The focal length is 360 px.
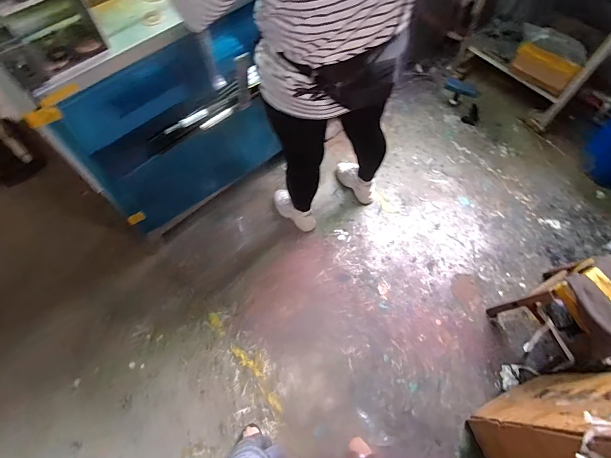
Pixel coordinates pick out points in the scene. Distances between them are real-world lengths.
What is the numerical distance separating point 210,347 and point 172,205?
59.5 centimetres

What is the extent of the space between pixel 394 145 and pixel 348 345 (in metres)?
0.931

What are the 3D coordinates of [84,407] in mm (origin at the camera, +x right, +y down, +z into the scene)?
(-712, 577, 1223)

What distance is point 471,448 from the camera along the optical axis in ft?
3.923

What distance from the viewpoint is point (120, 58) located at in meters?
0.873

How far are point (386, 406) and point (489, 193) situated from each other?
3.398 ft

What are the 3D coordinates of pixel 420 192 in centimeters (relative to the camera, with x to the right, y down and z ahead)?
(53.3, -17.3, 161.4)

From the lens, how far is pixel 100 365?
1.285m

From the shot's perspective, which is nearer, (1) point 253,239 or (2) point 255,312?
(2) point 255,312

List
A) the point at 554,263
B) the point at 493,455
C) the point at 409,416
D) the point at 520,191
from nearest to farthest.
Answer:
1. the point at 493,455
2. the point at 409,416
3. the point at 554,263
4. the point at 520,191

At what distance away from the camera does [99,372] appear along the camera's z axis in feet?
4.183

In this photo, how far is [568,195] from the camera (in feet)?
5.202

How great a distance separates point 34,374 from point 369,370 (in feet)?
3.733

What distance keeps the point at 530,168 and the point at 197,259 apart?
1560 mm

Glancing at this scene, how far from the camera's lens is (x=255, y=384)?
1271mm

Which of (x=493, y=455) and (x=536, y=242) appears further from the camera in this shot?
(x=536, y=242)

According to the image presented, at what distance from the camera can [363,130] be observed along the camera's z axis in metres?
1.252

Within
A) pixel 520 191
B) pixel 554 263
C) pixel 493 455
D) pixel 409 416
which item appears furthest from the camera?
pixel 520 191

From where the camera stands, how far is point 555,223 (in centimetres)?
156.2

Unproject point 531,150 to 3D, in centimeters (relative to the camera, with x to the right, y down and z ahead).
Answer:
(117.0, -40.9, 177.9)

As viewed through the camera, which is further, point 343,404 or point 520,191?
point 520,191

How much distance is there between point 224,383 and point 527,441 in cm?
89.9

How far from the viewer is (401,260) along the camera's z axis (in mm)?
1472
